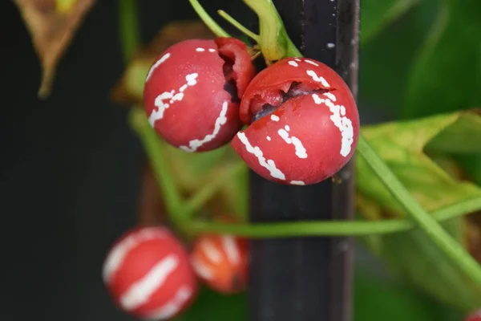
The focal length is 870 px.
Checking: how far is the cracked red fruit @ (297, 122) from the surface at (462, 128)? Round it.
2in
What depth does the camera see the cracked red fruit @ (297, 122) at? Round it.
5in
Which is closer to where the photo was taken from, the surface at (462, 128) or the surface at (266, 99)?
the surface at (266, 99)
